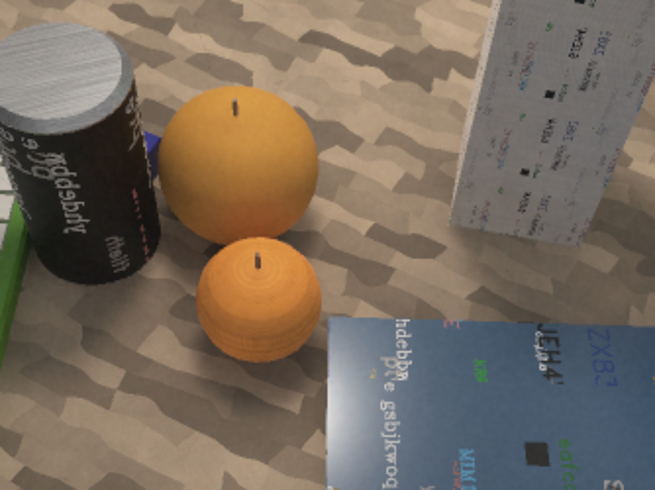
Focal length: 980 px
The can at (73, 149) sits four hundred twenty-eight millimetres from the camera.
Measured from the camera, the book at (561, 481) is four hundred forty-eight millimetres away.
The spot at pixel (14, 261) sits five hundred five millimetres from the camera.
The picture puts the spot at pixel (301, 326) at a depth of four hundred sixty-one millimetres.
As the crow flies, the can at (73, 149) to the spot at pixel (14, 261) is one hundred four millimetres.
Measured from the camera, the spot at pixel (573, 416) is four hundred sixty-eight millimetres away.
